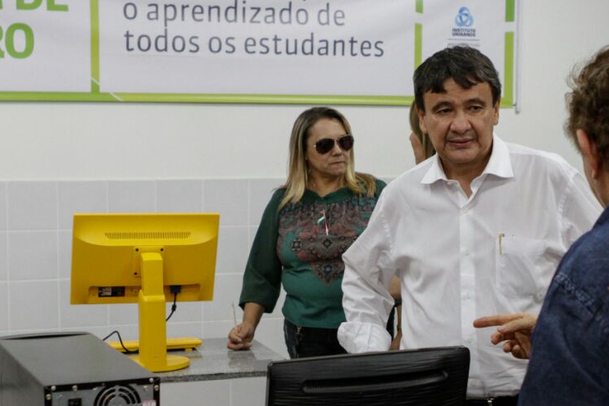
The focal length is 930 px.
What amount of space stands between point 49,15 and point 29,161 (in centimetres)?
65

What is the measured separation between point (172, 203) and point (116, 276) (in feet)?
3.71

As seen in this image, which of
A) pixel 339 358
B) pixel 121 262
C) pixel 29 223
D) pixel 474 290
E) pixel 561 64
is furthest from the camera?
pixel 561 64

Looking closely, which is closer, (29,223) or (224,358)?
(224,358)

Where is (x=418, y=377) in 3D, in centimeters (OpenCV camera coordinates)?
(22, 33, 176)

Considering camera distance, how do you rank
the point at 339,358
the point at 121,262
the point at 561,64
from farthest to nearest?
the point at 561,64
the point at 121,262
the point at 339,358

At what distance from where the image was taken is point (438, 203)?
234 cm

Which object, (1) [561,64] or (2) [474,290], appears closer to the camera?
(2) [474,290]

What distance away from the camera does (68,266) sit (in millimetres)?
4122

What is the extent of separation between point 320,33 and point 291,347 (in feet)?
5.41

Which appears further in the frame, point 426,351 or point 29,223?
point 29,223

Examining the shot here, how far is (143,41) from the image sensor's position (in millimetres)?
4248

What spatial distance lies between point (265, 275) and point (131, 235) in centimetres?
63

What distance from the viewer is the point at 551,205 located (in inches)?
90.0

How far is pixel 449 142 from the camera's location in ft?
7.51

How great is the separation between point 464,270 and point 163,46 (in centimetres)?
241

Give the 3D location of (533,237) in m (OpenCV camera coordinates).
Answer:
(0.56, 0.08, 2.28)

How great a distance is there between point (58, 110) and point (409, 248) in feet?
7.58

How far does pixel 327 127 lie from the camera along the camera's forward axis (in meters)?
3.46

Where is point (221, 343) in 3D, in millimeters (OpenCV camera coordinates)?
(-329, 557, 3656)

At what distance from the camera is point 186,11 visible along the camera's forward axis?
429 cm

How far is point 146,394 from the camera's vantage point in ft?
4.93

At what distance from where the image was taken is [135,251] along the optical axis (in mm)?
3142
